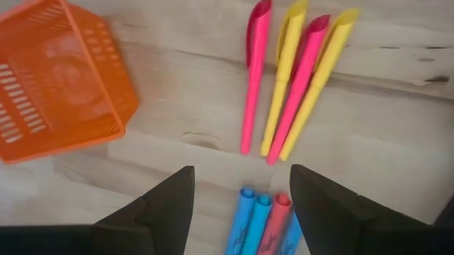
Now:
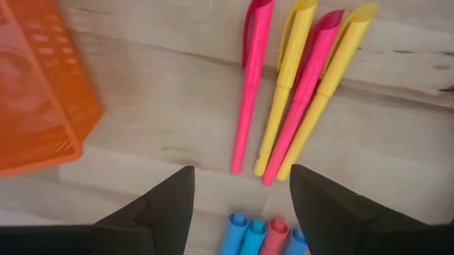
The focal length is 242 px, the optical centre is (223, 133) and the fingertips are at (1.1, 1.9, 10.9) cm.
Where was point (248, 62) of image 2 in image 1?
[252, 61]
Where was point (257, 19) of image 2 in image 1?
[257, 26]
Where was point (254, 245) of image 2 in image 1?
[261, 216]
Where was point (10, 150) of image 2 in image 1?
[74, 131]
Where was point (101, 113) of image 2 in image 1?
[139, 104]
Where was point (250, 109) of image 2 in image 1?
[254, 100]
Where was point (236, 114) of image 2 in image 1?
[244, 104]
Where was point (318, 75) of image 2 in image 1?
[311, 70]
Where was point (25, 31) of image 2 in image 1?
[87, 45]
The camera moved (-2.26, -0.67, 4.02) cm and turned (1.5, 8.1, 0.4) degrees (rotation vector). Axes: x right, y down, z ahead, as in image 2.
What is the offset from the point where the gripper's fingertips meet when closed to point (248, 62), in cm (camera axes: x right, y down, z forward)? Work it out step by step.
Same point in image 1: (252, 61)
Lens distortion: small
With the camera's turn undone = (252, 61) rotated by (-1.5, -8.1, -0.4) degrees = (217, 68)
Disparity in x = 217 - 248 = -31 px
Pixels from centre = 217 - 223 = -6 px
Depth = (focal length * move right - pixels from centre * move ahead) / disparity = (242 * (-2.26) - (-6) * 4.02) / (-31) = (-546.92 - (-24.12)) / (-31) = -522.8 / (-31) = 16.9 cm
Right of the camera = (x - centre x) * depth / focal length = (248 - 223) * 16.9 / 242 = 1.7 cm
Down from the camera = (y - centre y) * depth / focal length = (62 - 133) * 16.9 / 242 = -5.0 cm
From the fingertips = (right, down, depth) - fingertips = (1.7, -5.0, 16.9) - (1.1, 1.9, 10.9) = (0.6, -6.9, 6.0) cm
Between the fingers? no
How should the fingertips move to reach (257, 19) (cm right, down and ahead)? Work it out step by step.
Same point in image 1: (257, 26)
Lens distortion: small
With the camera's turn undone = (257, 26) rotated by (-1.5, -8.1, -0.4) degrees = (222, 34)
Disparity in x = 222 - 257 = -35 px
Pixels from centre = 222 - 223 = -1 px
Depth = (focal length * move right - pixels from centre * move ahead) / disparity = (242 * (-2.26) - (-1) * 4.02) / (-35) = (-546.92 - (-4.02)) / (-35) = -542.9 / (-35) = 15.5 cm
Right of the camera = (x - centre x) * depth / focal length = (257 - 223) * 15.5 / 242 = 2.2 cm
Down from the camera = (y - centre y) * depth / focal length = (19 - 133) * 15.5 / 242 = -7.3 cm
From the fingertips = (right, down, depth) - fingertips = (2.2, -7.3, 15.5) - (1.1, 1.9, 10.9) = (1.1, -9.2, 4.6) cm
Between the fingers? no
